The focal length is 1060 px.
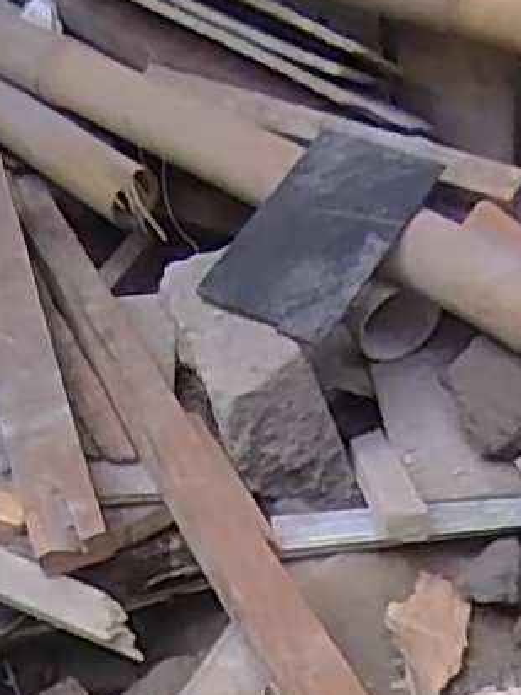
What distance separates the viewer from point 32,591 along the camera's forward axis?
2.368 ft

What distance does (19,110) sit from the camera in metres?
1.086

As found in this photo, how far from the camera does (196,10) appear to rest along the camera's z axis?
991 mm

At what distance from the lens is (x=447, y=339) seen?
0.891 metres

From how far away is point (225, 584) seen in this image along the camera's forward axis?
0.692 meters

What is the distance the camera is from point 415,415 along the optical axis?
858mm

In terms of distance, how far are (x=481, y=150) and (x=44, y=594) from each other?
19.81 inches

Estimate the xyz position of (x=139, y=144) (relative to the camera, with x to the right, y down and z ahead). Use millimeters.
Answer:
(-116, -192, 1008)

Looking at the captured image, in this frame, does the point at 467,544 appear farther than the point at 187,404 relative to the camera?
No

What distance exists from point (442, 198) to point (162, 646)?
422 millimetres

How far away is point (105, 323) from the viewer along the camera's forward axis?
889 millimetres

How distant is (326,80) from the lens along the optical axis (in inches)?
37.00

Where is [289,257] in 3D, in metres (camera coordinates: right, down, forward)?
(0.021, -0.067, 0.800)

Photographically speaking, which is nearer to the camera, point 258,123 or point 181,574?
point 181,574

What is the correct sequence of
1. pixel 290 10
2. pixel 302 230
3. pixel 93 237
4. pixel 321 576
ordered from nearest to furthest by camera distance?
pixel 321 576
pixel 302 230
pixel 290 10
pixel 93 237

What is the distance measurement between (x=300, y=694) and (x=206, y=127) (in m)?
0.534

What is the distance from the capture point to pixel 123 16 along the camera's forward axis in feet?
3.448

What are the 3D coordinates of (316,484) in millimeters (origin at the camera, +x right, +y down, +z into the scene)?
(42, 105, 812)

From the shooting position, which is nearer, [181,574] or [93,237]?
[181,574]

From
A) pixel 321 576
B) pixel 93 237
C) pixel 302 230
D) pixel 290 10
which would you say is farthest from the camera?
pixel 93 237

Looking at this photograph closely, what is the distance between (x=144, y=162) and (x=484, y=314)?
0.369 m

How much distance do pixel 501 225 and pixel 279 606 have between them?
362 millimetres

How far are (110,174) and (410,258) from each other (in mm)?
315
